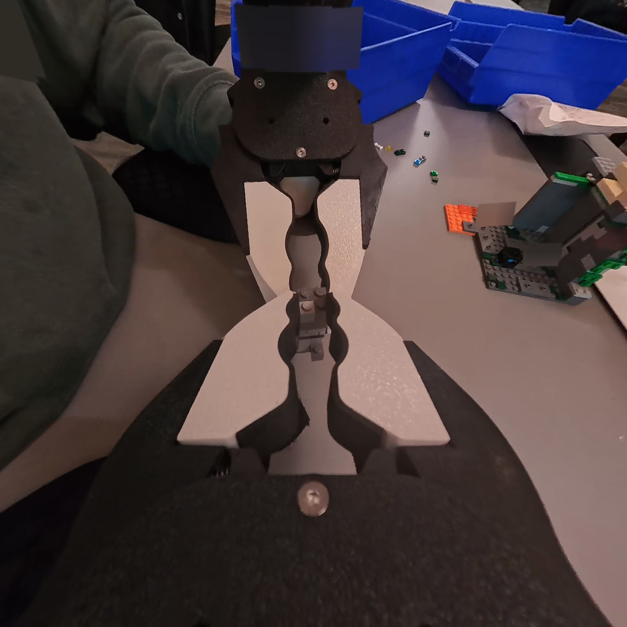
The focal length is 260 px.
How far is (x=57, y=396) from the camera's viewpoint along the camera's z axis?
0.170 meters

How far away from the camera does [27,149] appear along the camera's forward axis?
167 mm

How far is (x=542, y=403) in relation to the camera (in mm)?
218

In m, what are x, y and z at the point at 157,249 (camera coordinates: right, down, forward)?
(-0.153, -0.063, 0.257)

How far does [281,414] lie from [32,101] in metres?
0.264

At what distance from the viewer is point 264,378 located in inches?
3.14

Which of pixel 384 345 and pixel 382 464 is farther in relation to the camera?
pixel 384 345

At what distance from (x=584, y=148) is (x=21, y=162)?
761 mm

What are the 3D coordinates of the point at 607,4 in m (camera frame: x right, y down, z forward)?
(2.402, -2.525, 2.151)

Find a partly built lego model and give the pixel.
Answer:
(542,258)

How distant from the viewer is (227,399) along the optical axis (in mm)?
73

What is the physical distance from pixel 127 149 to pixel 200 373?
1.298 ft

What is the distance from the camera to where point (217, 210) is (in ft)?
0.870

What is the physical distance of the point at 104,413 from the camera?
0.180 metres

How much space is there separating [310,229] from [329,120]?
145 millimetres

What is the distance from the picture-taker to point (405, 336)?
237 mm

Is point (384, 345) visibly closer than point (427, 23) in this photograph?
Yes

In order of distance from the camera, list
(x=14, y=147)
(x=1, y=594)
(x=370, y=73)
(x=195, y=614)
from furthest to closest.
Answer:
(x=370, y=73), (x=14, y=147), (x=1, y=594), (x=195, y=614)
